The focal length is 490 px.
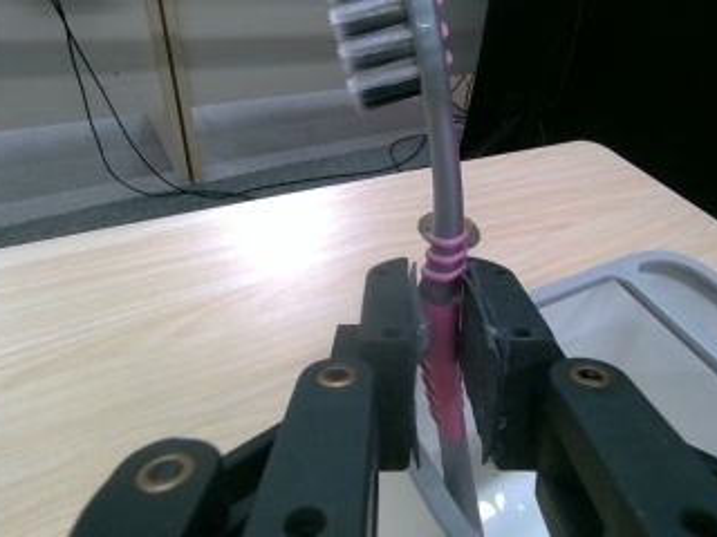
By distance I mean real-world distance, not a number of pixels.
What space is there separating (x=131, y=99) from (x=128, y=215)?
324 mm

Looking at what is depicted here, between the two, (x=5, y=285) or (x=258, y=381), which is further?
(x=5, y=285)

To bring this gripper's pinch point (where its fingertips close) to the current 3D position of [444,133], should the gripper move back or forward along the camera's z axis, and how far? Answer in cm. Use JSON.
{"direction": "back", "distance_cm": 2.4}

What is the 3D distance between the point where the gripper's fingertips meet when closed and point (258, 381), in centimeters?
17.6

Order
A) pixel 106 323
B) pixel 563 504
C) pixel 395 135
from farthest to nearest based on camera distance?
1. pixel 395 135
2. pixel 106 323
3. pixel 563 504

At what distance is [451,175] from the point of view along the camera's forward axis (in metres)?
0.091

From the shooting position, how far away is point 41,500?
0.215m

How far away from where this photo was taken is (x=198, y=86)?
4.454ft

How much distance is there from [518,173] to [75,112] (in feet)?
3.967

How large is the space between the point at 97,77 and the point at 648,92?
1311 millimetres

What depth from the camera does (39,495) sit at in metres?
0.217

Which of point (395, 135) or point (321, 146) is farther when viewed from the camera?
point (395, 135)

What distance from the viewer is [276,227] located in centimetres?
36.2

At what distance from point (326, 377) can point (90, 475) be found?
20.5cm

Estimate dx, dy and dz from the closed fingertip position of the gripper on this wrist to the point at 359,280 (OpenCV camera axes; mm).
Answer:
(-16, 1, 216)

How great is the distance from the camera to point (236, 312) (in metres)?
0.300

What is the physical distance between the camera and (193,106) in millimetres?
1387

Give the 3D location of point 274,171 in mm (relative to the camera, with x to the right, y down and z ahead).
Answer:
(-276, -323, 1636)

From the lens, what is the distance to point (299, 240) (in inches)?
13.89

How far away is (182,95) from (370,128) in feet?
2.450

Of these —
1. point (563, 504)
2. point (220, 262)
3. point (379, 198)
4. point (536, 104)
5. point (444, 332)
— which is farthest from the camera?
point (536, 104)

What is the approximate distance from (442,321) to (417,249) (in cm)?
26.1

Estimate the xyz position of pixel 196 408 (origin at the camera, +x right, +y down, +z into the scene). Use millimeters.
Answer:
(-82, 71, 251)

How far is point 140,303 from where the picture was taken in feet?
0.983

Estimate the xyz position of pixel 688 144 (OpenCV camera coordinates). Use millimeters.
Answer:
(724, -273, 1014)

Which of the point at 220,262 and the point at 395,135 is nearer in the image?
the point at 220,262

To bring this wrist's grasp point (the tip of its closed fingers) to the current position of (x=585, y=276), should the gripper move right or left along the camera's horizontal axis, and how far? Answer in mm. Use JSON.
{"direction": "right", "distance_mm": 69}
